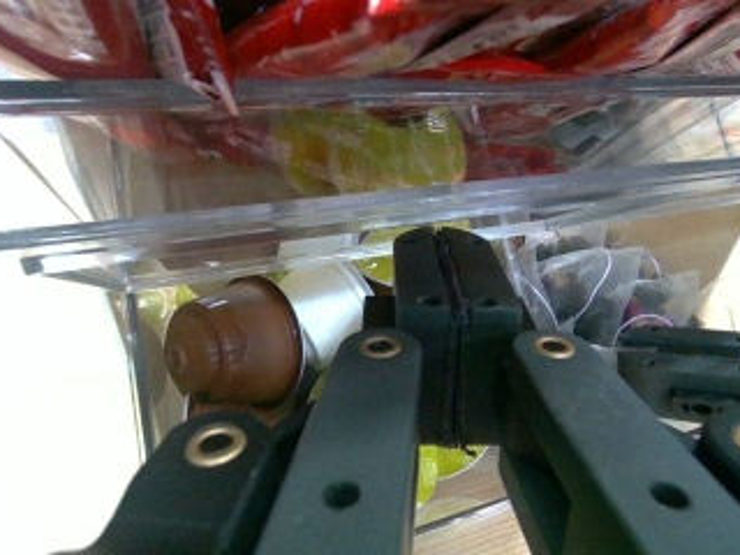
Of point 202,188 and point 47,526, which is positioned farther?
point 47,526

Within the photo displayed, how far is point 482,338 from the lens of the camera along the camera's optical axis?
0.083 m

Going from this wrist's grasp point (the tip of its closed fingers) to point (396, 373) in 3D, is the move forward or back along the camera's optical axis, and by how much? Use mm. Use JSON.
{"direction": "back", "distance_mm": 40}

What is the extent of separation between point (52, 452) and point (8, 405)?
3.3 cm

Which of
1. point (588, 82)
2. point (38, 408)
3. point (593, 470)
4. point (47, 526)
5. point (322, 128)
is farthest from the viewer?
point (38, 408)

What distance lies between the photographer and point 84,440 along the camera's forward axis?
0.232m

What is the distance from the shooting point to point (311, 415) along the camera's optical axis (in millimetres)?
63

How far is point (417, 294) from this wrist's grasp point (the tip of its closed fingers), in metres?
0.026

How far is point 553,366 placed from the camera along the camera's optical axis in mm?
72

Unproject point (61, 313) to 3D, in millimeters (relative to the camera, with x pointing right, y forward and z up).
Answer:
(-161, 273, -19)

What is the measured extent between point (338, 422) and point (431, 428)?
0.096 feet

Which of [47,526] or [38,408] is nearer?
[47,526]

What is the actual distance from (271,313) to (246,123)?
6.5 cm

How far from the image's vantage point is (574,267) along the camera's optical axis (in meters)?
0.214

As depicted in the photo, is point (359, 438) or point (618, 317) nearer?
point (359, 438)

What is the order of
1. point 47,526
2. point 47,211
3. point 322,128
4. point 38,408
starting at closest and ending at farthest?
point 322,128 → point 47,526 → point 38,408 → point 47,211

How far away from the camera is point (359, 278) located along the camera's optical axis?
0.186 m

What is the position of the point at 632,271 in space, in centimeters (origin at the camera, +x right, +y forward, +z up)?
(12.2, 22.4, 0.3)

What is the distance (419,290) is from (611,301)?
168 millimetres

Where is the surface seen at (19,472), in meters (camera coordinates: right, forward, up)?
(-0.148, 0.222, -0.083)

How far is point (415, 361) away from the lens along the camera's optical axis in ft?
0.239

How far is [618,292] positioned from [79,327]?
268 millimetres

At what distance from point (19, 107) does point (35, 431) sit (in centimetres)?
22.4

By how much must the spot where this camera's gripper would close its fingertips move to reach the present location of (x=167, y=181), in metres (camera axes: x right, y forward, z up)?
(-0.080, 0.049, 0.032)

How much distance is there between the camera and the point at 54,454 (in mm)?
227

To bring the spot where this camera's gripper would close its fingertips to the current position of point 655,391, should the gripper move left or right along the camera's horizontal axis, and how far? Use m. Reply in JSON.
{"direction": "right", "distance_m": 0.081}

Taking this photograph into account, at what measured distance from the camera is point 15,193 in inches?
12.74
